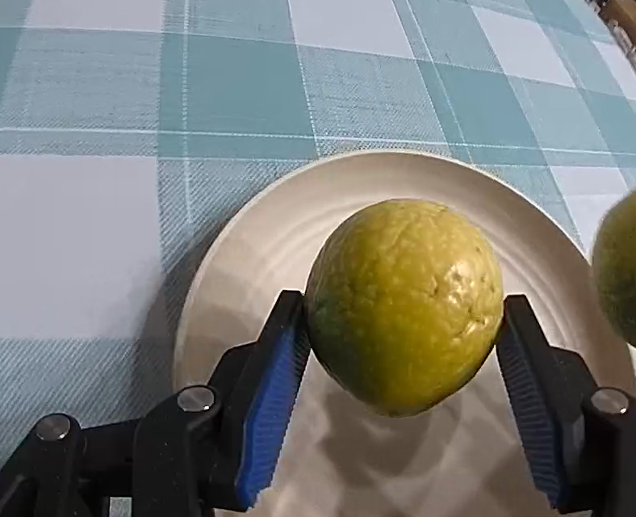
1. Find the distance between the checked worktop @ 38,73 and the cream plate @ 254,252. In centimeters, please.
13.6 cm.
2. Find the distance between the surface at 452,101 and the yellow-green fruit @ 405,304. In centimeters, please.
20.8 cm.
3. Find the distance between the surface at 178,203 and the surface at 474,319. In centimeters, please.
13.2 cm.
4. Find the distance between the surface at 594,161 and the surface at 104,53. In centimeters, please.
30.9 cm.
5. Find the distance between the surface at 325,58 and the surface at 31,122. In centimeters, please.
15.7 cm.
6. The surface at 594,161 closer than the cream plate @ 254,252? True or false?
False.
